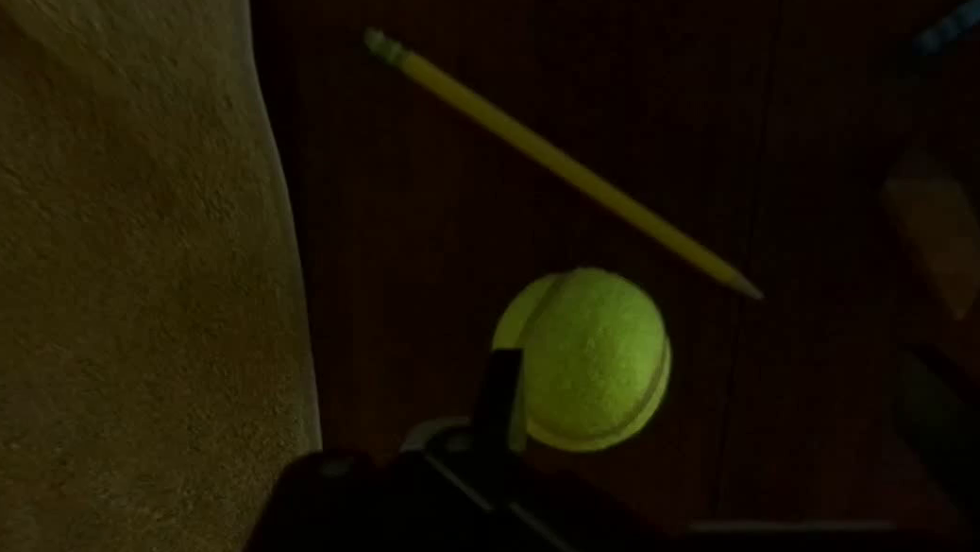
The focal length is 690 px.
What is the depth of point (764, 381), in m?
0.295
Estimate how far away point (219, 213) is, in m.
0.256
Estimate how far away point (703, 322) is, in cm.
28.5
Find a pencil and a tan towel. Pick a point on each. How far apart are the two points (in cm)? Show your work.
Pencil: at (561, 166), depth: about 25.5 cm
Tan towel: at (137, 313), depth: about 26.7 cm
Difference across the image: about 17.2 cm
Depth difference = 26.7 - 25.5 = 1.2 cm
Total distance = sqrt(difference across the image^2 + depth difference^2) = sqrt(17.2^2 + 1.2^2) = 17.2 cm
